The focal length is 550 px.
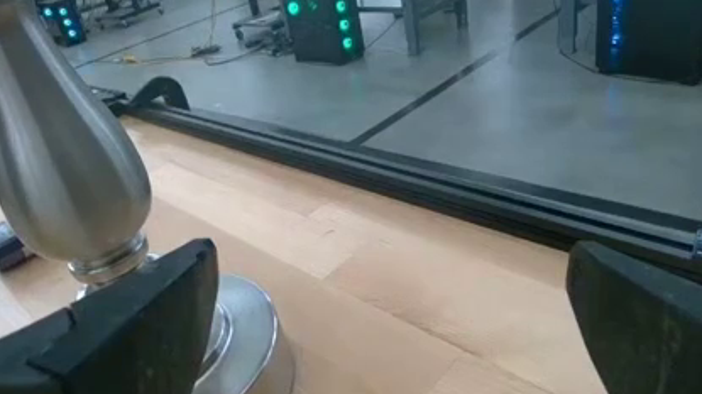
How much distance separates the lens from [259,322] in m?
0.28

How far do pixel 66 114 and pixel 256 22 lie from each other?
11.169ft

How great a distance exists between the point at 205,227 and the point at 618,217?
303 millimetres

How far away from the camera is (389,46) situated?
3096 millimetres

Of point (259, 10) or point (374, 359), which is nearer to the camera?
point (374, 359)

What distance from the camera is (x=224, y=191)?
49.2 centimetres

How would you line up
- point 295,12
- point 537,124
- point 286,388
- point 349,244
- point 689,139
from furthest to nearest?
point 295,12
point 537,124
point 689,139
point 349,244
point 286,388

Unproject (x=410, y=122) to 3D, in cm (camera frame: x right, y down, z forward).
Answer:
(23.6, -29.9, 219.3)

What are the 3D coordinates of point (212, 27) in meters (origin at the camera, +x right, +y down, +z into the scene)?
(-0.894, -1.089, 3.469)

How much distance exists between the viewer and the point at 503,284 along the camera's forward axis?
12.57 inches

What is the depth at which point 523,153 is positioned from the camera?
1.84 metres

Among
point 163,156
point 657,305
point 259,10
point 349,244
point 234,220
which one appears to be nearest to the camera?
point 657,305

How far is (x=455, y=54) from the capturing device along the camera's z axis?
9.098 feet

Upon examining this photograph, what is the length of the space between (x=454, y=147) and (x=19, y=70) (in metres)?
1.83

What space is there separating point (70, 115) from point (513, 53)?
270.6 cm

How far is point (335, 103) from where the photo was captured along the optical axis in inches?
97.21

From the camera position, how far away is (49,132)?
205mm

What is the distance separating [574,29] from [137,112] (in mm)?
2334

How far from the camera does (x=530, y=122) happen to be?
80.02 inches

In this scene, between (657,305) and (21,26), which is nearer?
(657,305)

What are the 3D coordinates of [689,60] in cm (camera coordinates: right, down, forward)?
(126.2, -51.2, 204.1)

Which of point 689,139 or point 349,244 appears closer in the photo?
point 349,244

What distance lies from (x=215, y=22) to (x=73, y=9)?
0.95 meters
